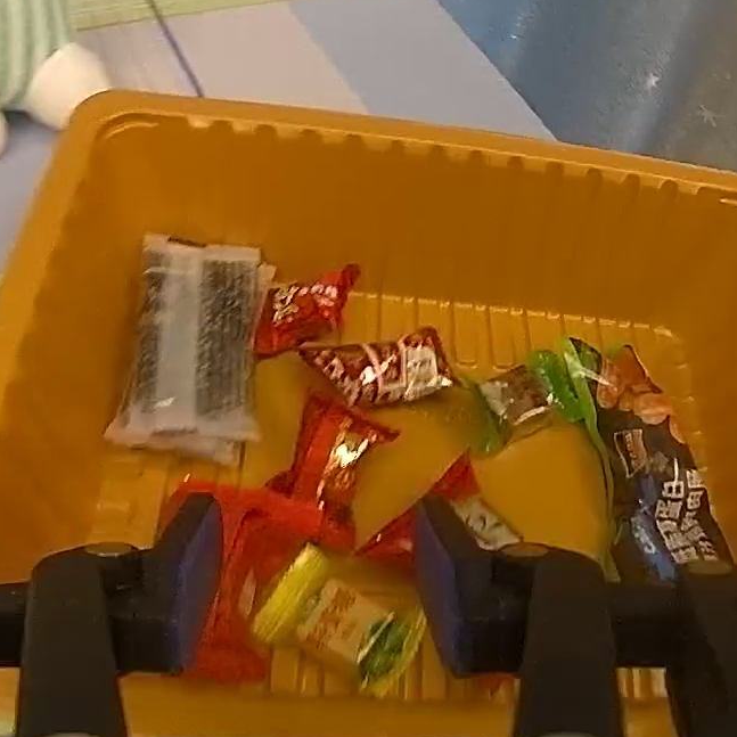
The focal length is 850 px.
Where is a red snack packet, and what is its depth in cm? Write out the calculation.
Position in the image: (377, 374)
Endpoints: (327, 379), (447, 359)
Span in pixels = √((447 − 327)² + (379 − 359)²) = 122 px
Actual span ≈ 4.3 cm
Depth = focal length × actual span ÷ span in pixels = 850 × 4.3 ÷ 122 = 30.0 cm
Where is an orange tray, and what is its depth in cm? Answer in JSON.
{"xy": [498, 240], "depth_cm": 31.7}
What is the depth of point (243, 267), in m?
0.307
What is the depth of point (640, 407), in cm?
27.8
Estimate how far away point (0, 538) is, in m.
0.200
